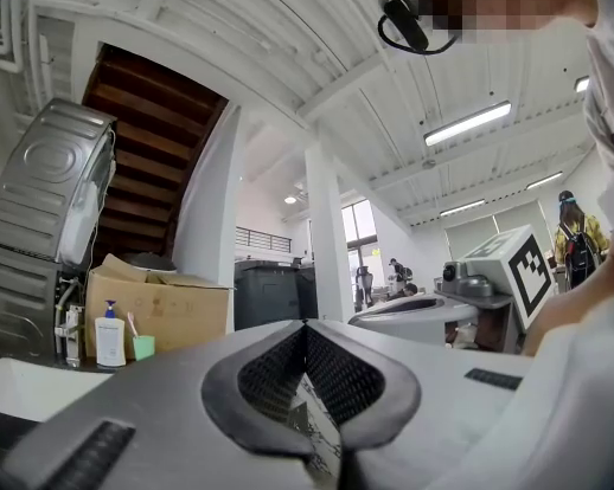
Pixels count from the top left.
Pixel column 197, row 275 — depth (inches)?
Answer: 49.0 in
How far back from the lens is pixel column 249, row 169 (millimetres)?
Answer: 2793 mm
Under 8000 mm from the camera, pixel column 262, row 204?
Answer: Yes
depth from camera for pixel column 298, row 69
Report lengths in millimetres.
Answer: 1253 mm
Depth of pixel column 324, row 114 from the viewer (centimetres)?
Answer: 179.9 cm
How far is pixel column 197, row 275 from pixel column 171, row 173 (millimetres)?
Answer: 1298 mm
